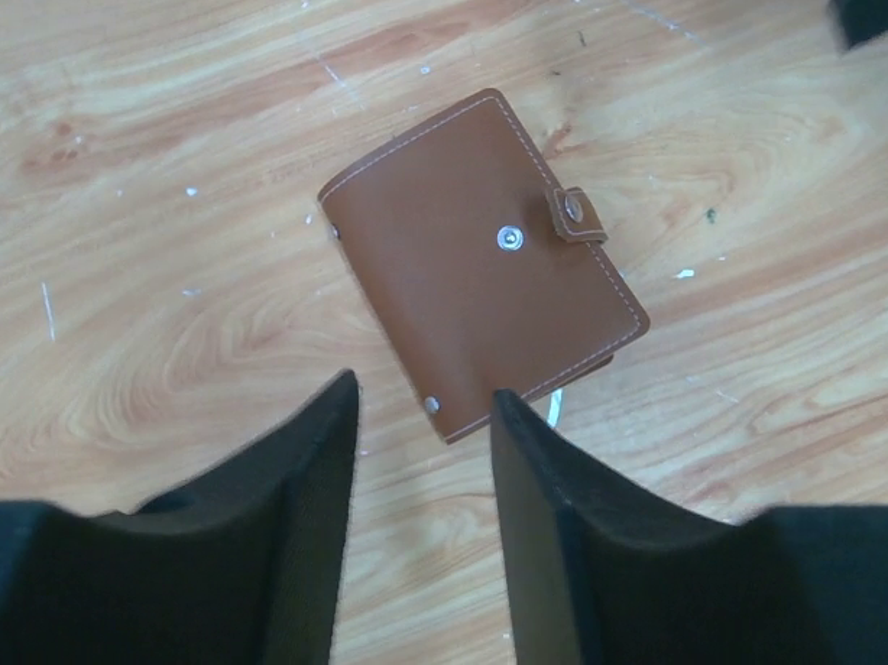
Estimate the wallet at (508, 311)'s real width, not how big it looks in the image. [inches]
3.4in

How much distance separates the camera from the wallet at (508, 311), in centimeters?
21.8cm

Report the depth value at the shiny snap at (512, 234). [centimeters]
21.9cm

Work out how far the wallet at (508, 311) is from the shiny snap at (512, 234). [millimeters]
27mm

